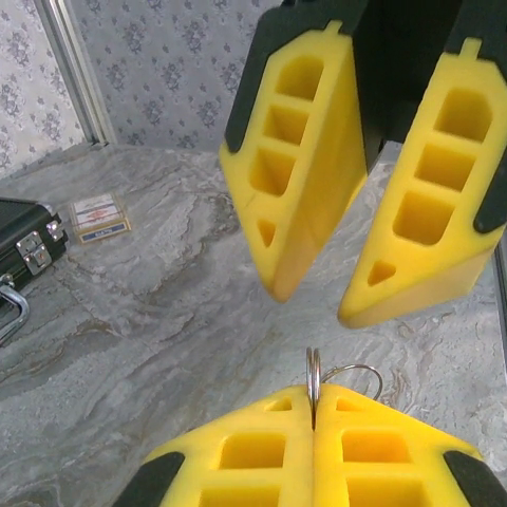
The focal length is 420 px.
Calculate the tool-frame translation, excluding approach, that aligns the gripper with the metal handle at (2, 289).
28.7 cm left, 12.4 cm down
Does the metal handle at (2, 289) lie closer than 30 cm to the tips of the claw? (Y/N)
N
